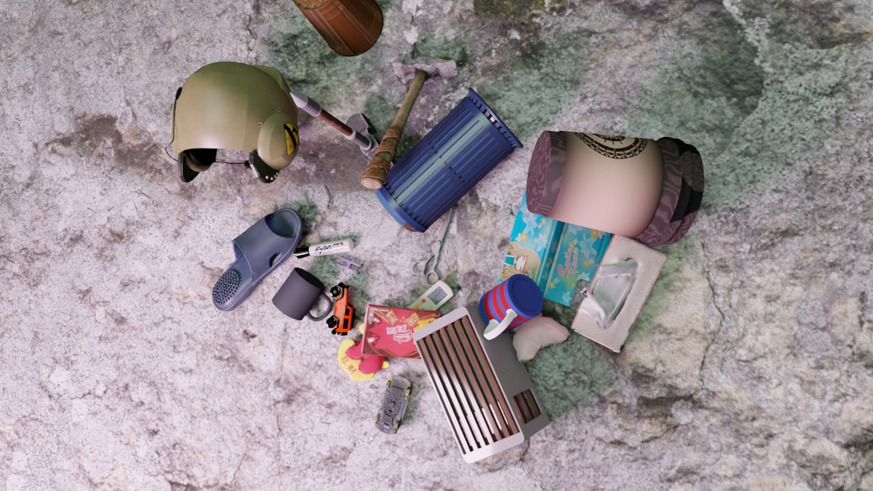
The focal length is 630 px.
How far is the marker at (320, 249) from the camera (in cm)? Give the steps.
Edge pixels: (293, 254), (353, 244)
Physical span parallel to the image plane: about 12.0 cm
Apparent span = sqrt((353 - 293)^2 + (254 - 244)^2) = 61 px
Distance from the camera = focal length * physical span / apparent span = 630 * 12.0 / 61 = 123.9 cm
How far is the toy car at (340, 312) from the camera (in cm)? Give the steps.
Edge pixels: (344, 283), (337, 334)
Physical span parallel to the image plane: about 9.9 cm
Apparent span = sqrt((344 - 337)^2 + (334 - 283)^2) = 51 px
Distance from the camera = focal length * physical span / apparent span = 630 * 9.9 / 51 = 122.3 cm
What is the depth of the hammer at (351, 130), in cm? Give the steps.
Edge pixels: (291, 91), (376, 151)
Physical span parallel to the image plane: about 18.0 cm
Apparent span = sqrt((376 - 291)^2 + (151 - 91)^2) = 104 px
Distance from the camera = focal length * physical span / apparent span = 630 * 18.0 / 104 = 109.0 cm
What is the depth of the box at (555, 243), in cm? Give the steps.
Edge pixels: (510, 234), (595, 272)
Physical span parallel to the image plane: about 15.9 cm
Apparent span = sqrt((595 - 510)^2 + (272 - 234)^2) = 93 px
Distance from the camera = focal length * physical span / apparent span = 630 * 15.9 / 93 = 107.7 cm
